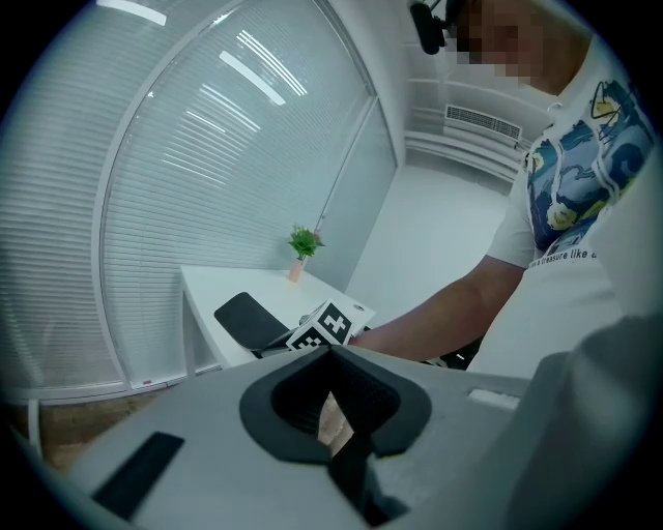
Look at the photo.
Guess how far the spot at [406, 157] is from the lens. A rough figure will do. It's 80 inches away.
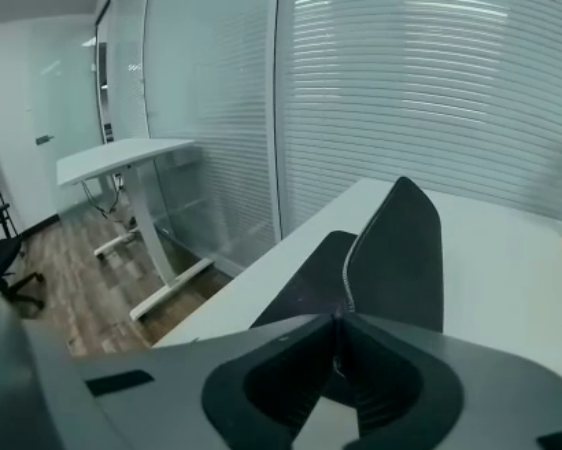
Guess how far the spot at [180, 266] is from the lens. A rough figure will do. It's 59 inches away.
